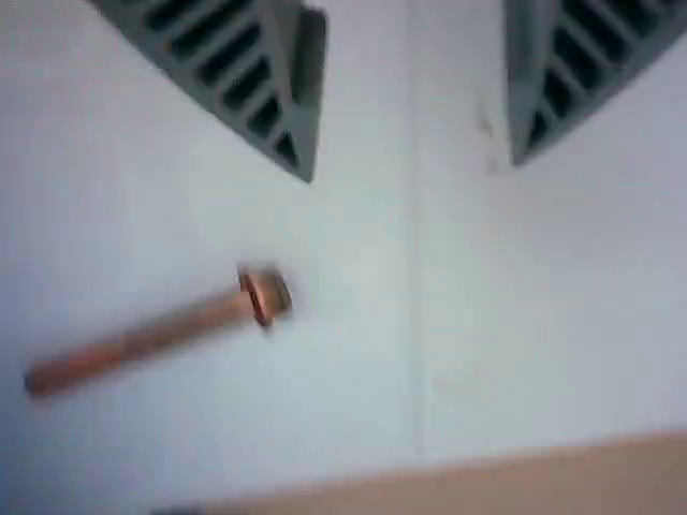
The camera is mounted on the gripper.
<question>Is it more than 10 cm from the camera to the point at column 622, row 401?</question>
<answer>yep</answer>
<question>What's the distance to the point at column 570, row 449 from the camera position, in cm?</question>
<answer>Close to 23.3 cm.</answer>
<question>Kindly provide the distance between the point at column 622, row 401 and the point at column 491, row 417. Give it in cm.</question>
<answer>About 6.2 cm, straight-line.</answer>
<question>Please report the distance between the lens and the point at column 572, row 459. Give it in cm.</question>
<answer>Depth: 23.1 cm.</answer>
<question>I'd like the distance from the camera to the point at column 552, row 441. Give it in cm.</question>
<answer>About 23.7 cm.</answer>
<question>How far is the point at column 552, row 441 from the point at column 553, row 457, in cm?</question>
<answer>approx 0.7 cm</answer>
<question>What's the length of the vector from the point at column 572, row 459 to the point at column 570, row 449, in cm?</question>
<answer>Roughly 0.5 cm.</answer>
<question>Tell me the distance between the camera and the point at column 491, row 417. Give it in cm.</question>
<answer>The point at column 491, row 417 sits about 24.8 cm away.</answer>
